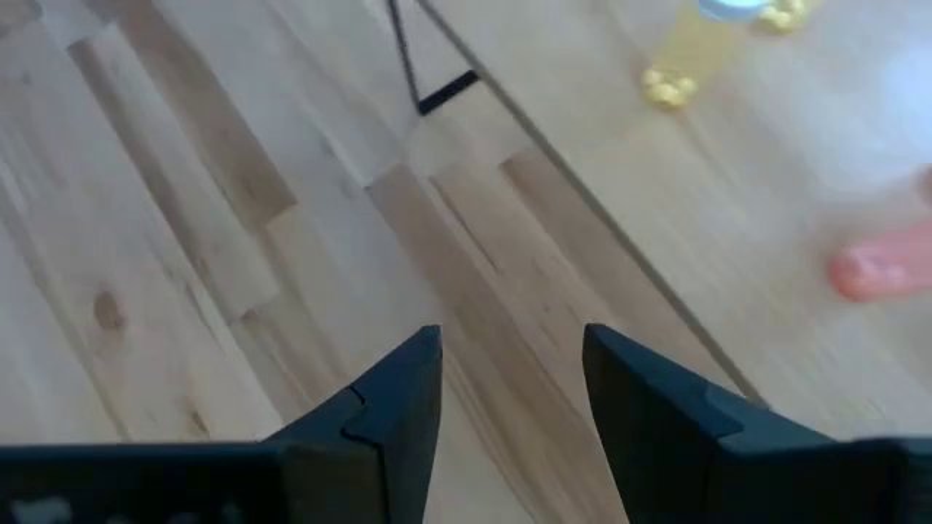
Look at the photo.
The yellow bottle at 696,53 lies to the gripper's right.
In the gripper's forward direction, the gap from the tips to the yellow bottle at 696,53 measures 4.2 in.
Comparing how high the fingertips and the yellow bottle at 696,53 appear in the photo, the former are lower.
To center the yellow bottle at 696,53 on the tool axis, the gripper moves 3.0 in to the right and 2.7 in up.
